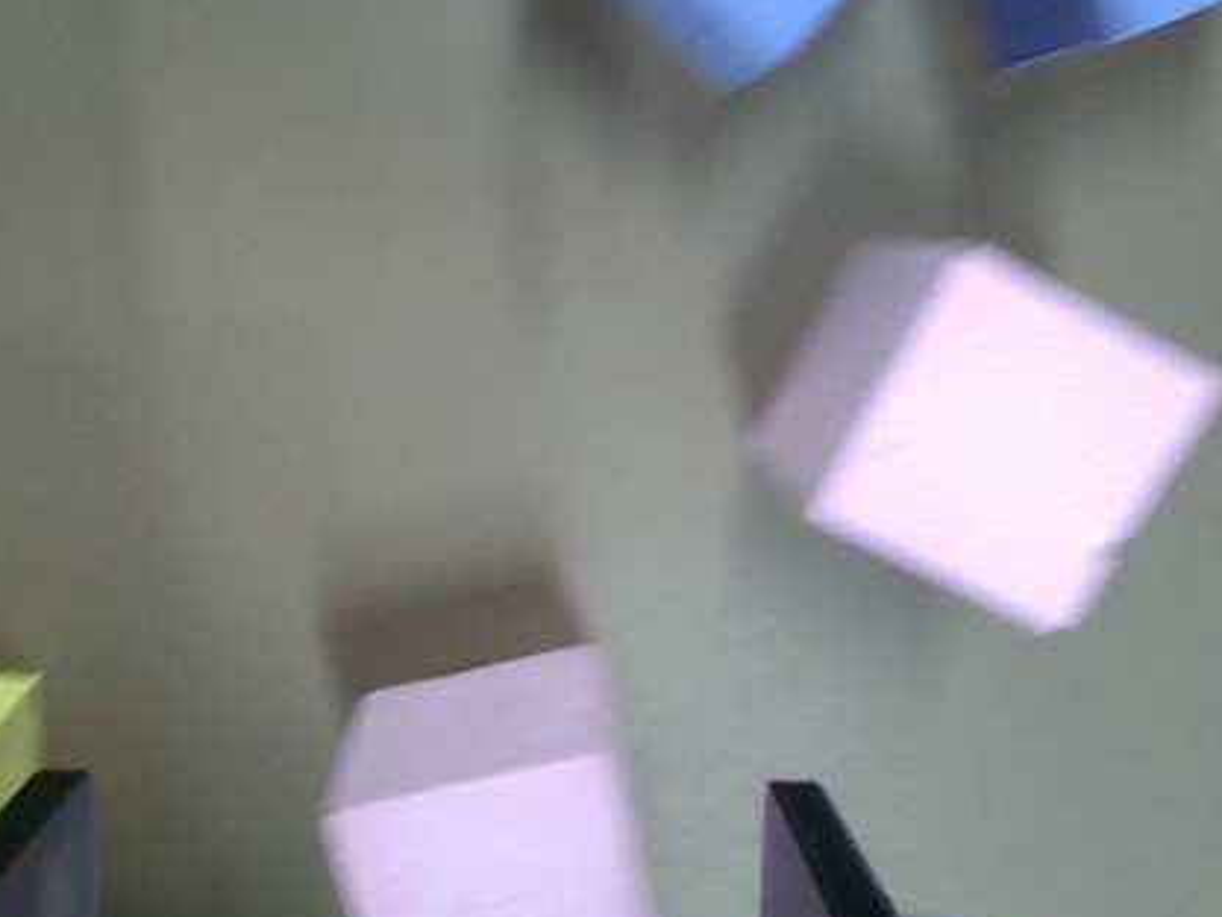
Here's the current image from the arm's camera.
(1) What's the actual width across the pink block seen at (973, 424)? Use centimeters.
Solution: 8.3
